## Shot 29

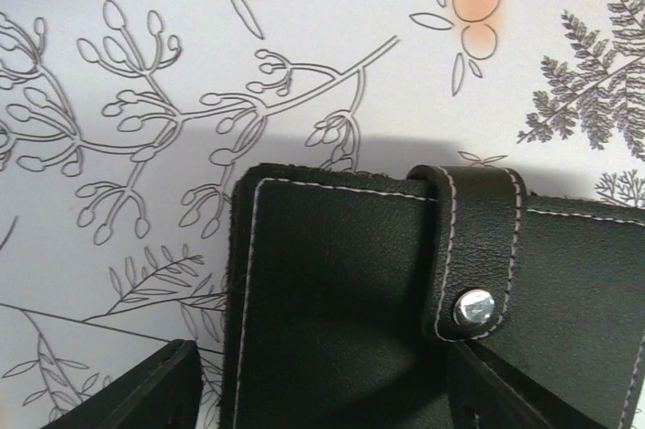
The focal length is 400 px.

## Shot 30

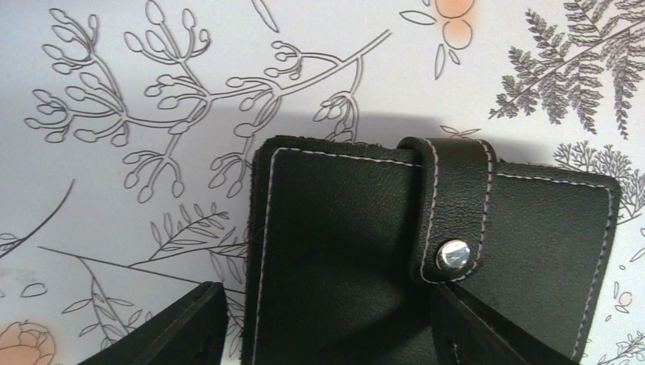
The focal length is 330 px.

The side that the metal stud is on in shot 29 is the right.
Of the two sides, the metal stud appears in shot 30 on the right.
